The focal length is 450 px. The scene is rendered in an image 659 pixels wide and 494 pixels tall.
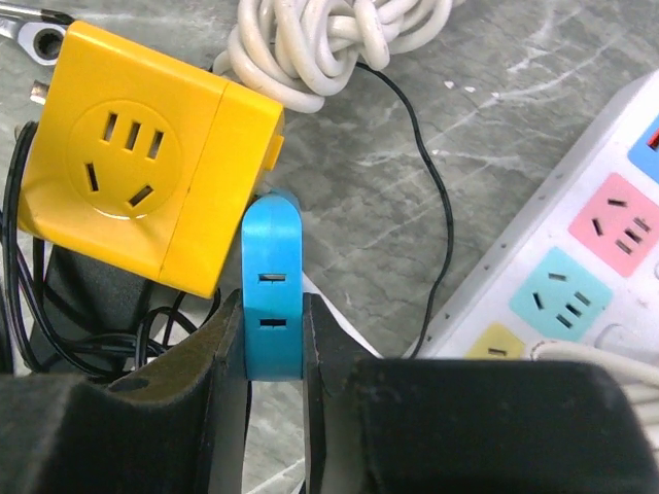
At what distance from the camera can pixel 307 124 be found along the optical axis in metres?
0.23

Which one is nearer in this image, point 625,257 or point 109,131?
point 109,131

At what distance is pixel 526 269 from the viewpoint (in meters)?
0.20

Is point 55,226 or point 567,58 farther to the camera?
point 567,58

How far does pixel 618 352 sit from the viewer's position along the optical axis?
0.20m

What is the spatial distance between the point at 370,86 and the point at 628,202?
128mm

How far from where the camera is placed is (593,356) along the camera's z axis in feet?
0.60

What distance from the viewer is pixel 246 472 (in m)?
0.22

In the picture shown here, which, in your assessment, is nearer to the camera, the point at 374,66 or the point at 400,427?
the point at 400,427

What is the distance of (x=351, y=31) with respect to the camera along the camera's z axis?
17.4 cm

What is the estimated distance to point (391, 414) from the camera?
0.04m

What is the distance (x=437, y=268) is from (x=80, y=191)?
0.543 ft

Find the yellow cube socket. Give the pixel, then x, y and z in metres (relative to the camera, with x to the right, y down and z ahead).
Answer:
(141, 175), at (-0.051, -0.019, 0.117)

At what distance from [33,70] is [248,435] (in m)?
0.21

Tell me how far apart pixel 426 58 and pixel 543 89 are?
6.1 centimetres

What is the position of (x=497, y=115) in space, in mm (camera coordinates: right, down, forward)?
(85, -67, 232)

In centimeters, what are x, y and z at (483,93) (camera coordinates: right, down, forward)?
(7.8, -7.8, 23.2)

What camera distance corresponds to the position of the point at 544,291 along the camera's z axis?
0.20m
